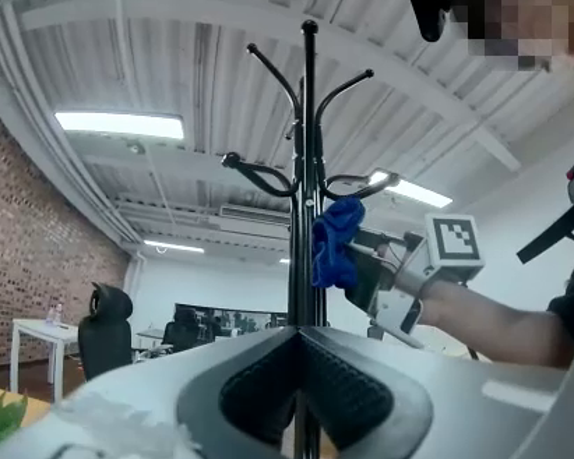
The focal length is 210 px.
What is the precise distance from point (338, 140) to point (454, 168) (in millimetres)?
1712

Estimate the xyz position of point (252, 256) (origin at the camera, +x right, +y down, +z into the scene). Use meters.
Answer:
(-0.834, 0.639, 5.008)

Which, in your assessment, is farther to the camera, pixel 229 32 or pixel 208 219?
pixel 208 219

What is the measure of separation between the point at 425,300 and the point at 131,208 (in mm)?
4105

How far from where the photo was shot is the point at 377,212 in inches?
113.99

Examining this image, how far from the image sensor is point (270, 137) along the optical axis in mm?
2153

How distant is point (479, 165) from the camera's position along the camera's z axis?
7.239 ft

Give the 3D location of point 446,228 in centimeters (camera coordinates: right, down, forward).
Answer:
(18.6, 0.0, 21.3)

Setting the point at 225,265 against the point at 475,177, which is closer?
the point at 475,177

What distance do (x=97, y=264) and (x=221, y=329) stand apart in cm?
292.4

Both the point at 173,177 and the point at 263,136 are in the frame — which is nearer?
the point at 263,136

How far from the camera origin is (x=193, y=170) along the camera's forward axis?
2.276 m

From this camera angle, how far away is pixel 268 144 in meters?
2.250

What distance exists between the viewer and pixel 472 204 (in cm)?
241.7

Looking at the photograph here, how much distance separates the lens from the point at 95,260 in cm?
312.3

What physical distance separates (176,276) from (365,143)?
15.143 feet

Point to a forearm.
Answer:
(509, 325)

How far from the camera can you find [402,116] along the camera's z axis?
178.2 cm
